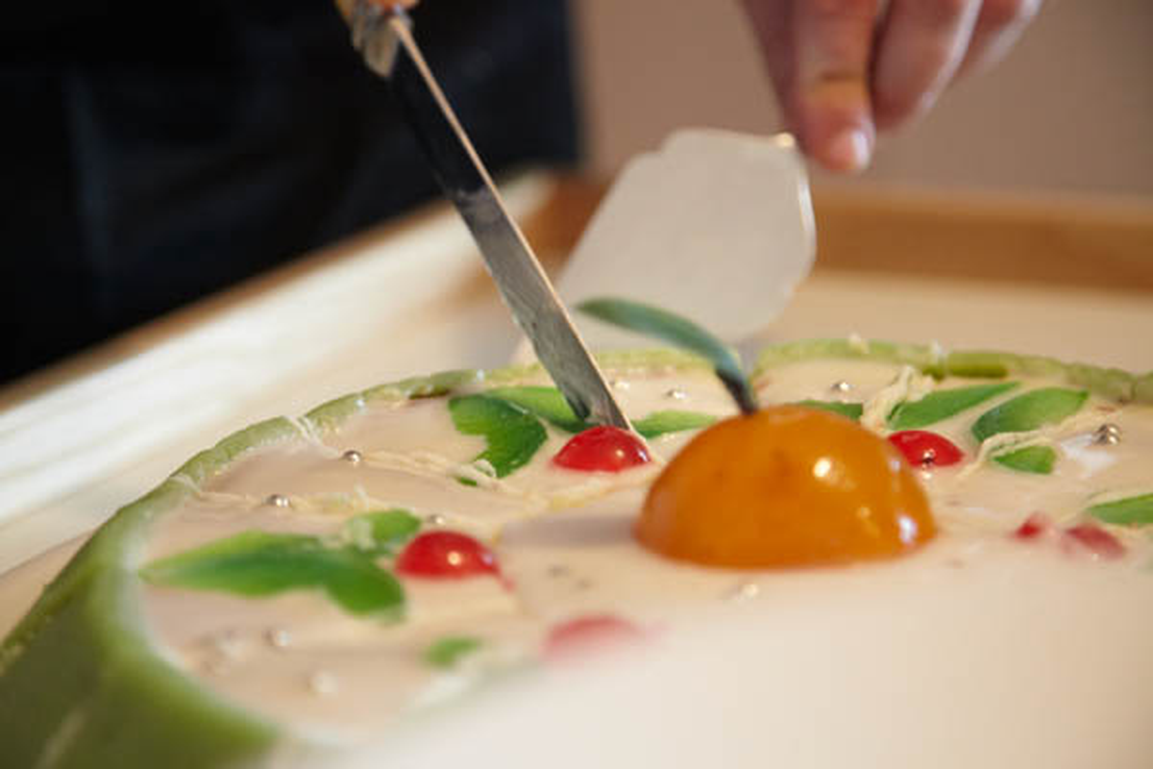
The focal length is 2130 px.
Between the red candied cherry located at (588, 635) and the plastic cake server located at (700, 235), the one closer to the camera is the red candied cherry.
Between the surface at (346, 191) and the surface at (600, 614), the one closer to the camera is the surface at (600, 614).
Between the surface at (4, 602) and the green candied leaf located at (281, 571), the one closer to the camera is the green candied leaf located at (281, 571).
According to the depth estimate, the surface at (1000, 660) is 37.3 centimetres from the camera.
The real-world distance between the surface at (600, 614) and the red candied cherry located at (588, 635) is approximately 0.9 centimetres.
